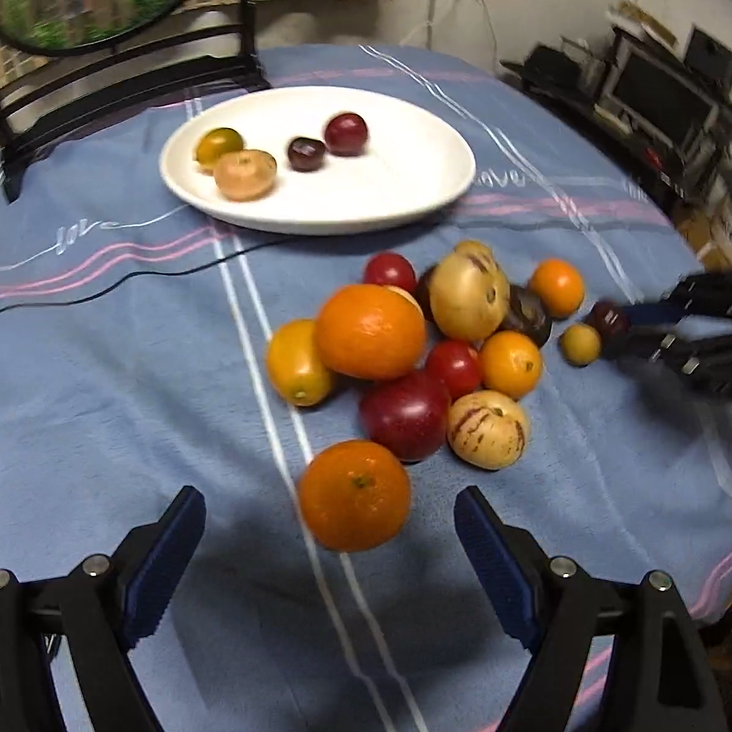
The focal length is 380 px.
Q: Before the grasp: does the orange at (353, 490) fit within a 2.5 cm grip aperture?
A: No.
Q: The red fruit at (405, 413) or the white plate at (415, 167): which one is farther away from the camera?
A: Probably the white plate.
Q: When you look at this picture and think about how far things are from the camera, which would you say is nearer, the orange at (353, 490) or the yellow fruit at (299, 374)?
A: The orange is closest.
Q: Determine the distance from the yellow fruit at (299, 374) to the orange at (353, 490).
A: I'd say 5.8 cm.
